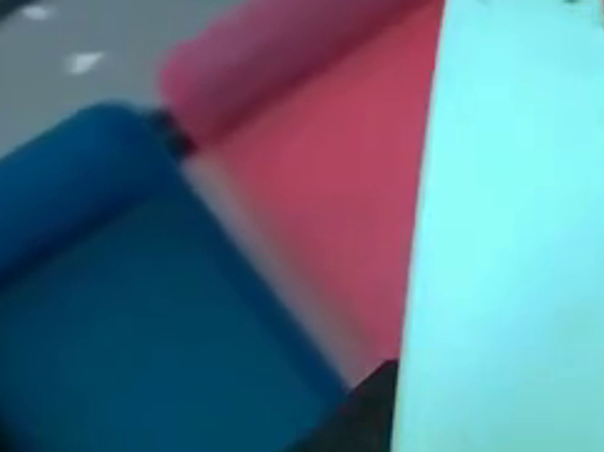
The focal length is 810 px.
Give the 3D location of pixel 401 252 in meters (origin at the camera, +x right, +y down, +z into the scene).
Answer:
(0.046, 0.012, 0.363)

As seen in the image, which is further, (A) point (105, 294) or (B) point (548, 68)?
(A) point (105, 294)

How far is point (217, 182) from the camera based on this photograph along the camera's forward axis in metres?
0.395

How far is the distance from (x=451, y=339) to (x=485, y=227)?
0.017m

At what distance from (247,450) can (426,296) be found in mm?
259

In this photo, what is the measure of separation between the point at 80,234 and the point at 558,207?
0.316m

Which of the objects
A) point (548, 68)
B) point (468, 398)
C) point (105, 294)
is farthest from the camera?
point (105, 294)

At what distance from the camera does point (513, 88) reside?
11.4 cm

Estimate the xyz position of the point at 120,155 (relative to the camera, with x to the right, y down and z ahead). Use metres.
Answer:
(-0.075, -0.030, 0.361)

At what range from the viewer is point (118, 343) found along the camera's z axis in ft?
1.191

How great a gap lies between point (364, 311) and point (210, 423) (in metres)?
0.079

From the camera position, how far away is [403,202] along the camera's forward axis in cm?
37.5

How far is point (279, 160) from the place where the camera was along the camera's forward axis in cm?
39.7

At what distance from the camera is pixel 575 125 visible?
0.105 metres

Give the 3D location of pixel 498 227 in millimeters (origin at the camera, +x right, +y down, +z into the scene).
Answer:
(24, 0, 94)

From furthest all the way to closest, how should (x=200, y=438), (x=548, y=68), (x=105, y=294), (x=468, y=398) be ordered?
1. (x=105, y=294)
2. (x=200, y=438)
3. (x=548, y=68)
4. (x=468, y=398)

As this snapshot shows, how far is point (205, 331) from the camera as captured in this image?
0.359 meters

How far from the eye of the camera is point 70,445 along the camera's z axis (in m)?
0.346

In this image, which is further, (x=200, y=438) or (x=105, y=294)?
(x=105, y=294)

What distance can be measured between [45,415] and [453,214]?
295mm

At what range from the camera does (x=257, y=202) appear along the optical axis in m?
0.387

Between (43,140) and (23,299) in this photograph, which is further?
(23,299)
